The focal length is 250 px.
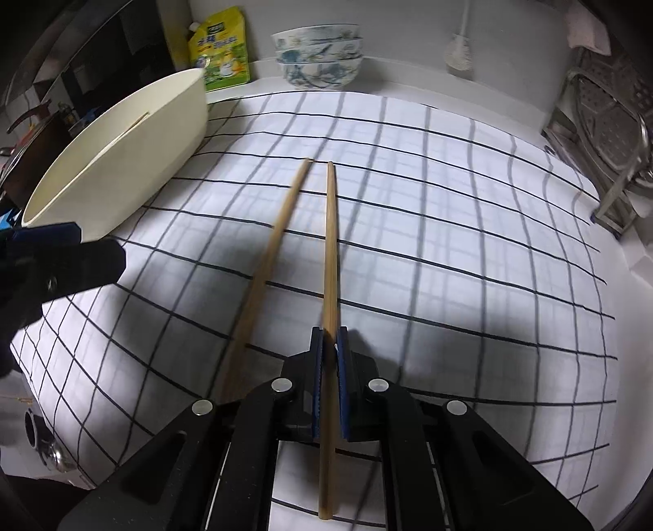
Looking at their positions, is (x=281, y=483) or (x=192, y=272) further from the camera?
(x=192, y=272)

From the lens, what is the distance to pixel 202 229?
0.168 m

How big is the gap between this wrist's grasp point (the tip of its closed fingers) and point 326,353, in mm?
8

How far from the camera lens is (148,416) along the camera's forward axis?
0.345 feet

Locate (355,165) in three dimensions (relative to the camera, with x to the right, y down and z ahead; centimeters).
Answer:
(2.3, -9.4, 19.3)

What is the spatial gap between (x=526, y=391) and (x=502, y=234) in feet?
0.378

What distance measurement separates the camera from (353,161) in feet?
0.641

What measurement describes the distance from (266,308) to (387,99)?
0.235m

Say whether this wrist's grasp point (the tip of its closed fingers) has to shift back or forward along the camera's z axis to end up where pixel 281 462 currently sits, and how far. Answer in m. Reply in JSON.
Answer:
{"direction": "back", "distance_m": 0.031}

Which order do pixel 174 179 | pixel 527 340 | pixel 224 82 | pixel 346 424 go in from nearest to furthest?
pixel 346 424 < pixel 527 340 < pixel 174 179 < pixel 224 82

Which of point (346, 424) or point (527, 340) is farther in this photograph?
point (527, 340)

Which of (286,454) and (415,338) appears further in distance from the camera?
(415,338)

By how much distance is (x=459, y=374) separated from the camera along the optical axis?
11.6cm

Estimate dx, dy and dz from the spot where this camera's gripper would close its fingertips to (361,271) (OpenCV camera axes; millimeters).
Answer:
(19, -41, 17)

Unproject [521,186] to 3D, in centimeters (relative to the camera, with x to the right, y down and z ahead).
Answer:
(19.4, -9.3, 18.3)

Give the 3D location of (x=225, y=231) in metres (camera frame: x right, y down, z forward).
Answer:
(-0.072, -0.033, 0.165)

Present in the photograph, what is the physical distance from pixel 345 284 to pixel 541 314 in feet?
0.460

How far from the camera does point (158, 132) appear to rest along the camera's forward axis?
0.145m

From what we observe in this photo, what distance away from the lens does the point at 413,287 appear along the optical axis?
0.141m

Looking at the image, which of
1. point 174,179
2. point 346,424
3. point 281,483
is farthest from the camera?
point 174,179

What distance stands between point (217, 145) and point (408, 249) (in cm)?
22.0

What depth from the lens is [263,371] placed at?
0.398 ft

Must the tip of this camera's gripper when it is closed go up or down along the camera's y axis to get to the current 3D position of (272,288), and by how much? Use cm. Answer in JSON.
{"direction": "up", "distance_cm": 3.1}

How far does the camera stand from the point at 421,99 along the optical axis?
0.276 metres

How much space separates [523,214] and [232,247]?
24.0cm

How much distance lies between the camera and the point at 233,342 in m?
0.129

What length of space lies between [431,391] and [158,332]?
0.539ft
